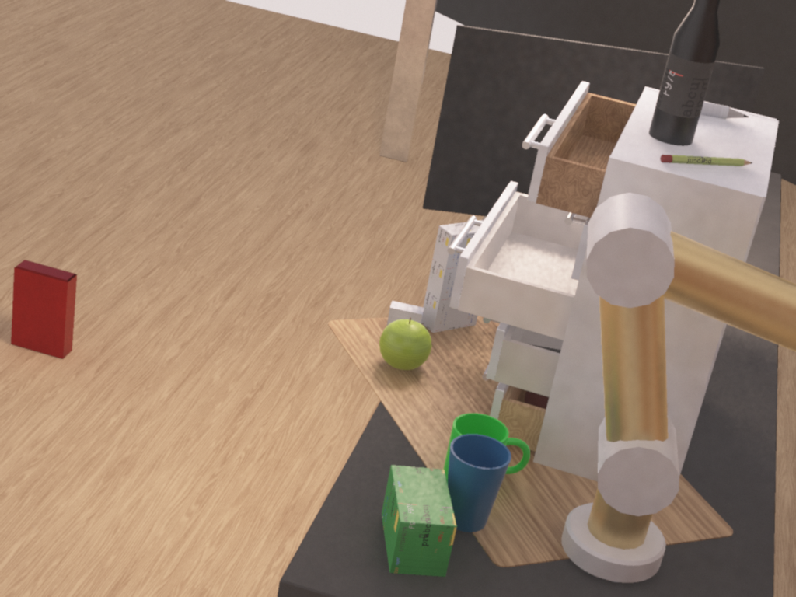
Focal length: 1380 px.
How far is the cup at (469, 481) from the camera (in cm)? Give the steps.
Real size ≈ 6.8 cm
Edges: (447, 473), (497, 492)
Apparent size = √((497 - 447)² + (492 - 473)²) = 53 px
Depth = focal length × real size / apparent size = 1380 × 6.8 / 53 = 177.1 cm
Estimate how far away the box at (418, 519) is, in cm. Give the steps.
Real size ≈ 13.6 cm
Edges: (415, 574), (422, 468)
Apparent size = √((422 - 415)² + (574 - 468)²) = 106 px
Depth = focal length × real size / apparent size = 1380 × 13.6 / 106 = 177.1 cm
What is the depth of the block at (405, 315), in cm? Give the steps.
Real size ≈ 5.4 cm
Edges: (389, 312), (421, 319)
Apparent size = √((421 - 389)² + (319 - 312)²) = 33 px
Depth = focal length × real size / apparent size = 1380 × 5.4 / 33 = 225.8 cm
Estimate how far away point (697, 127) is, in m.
1.91
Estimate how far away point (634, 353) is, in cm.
161.8
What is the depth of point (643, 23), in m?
6.08
